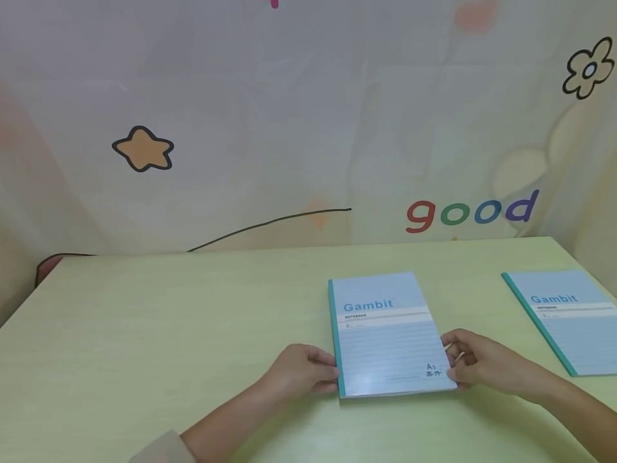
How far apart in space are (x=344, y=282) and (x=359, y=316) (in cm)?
7.6

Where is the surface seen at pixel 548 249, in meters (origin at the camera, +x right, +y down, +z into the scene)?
(0.479, 0.039, 0.632)

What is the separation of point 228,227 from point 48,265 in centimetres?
36.5

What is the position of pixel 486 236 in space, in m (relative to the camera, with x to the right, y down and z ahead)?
(0.369, 0.011, 0.665)

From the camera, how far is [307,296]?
0.579 metres

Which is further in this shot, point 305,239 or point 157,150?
point 305,239

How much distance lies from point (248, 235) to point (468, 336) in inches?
17.19

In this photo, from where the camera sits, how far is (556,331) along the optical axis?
47.9 cm

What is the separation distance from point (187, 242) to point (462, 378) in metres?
0.536

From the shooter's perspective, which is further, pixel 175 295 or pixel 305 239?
pixel 305 239

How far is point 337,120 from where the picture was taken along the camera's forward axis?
1.750ft

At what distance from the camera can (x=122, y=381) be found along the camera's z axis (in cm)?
45.9

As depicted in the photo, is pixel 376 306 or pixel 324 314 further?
pixel 324 314

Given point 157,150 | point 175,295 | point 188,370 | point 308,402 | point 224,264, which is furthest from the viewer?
point 224,264

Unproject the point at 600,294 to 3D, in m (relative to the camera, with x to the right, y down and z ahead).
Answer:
(0.495, 0.119, 0.534)

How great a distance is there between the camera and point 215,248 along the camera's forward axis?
67.4 centimetres

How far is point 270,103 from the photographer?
0.511 meters

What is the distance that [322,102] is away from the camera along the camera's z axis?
0.515 metres

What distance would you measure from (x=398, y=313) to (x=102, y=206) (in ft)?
1.792

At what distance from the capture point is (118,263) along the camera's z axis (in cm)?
67.3

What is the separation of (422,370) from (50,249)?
721mm

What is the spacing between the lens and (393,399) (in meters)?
0.412

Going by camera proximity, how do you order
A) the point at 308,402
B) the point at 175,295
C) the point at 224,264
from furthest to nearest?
the point at 224,264
the point at 175,295
the point at 308,402
